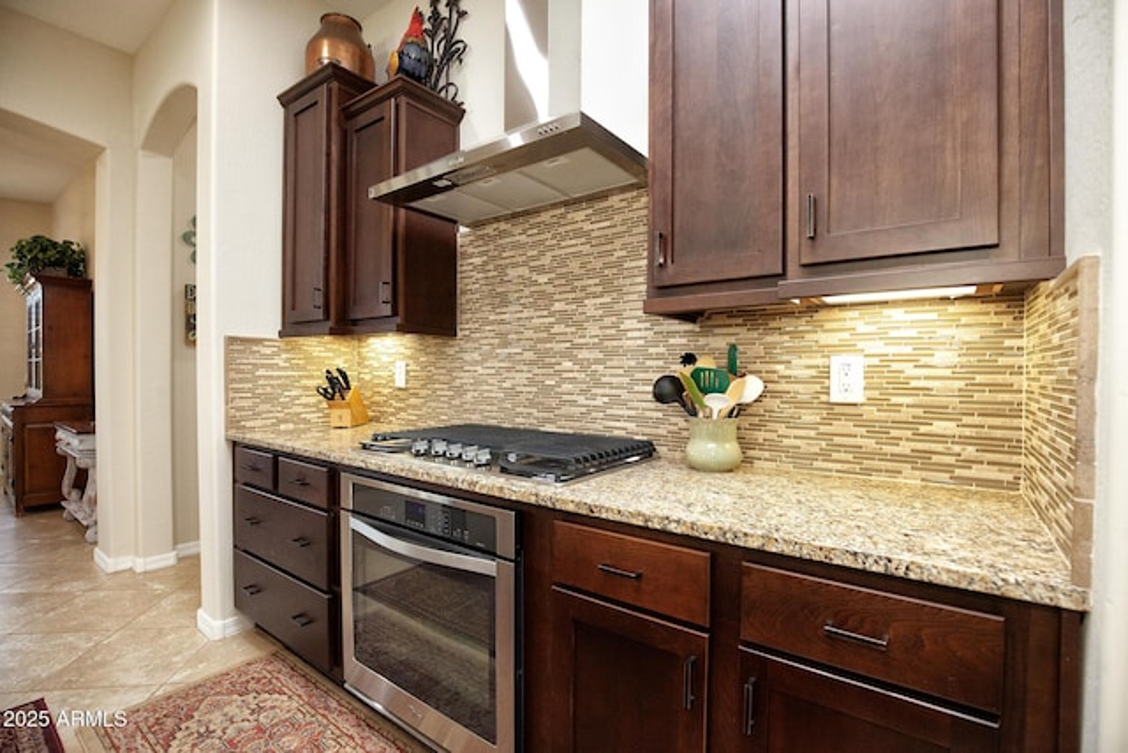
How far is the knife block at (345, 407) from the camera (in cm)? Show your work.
Opposite edges: (329, 421), (366, 407)
Physical span ≈ 20.1 cm
Span in the image = √((366 − 329)² + (421 − 407)²) = 40 px
Focal length ≈ 510 px
Depth = focal length × physical span ÷ span in the image = 510 × 20.1 ÷ 40 = 256.3 cm
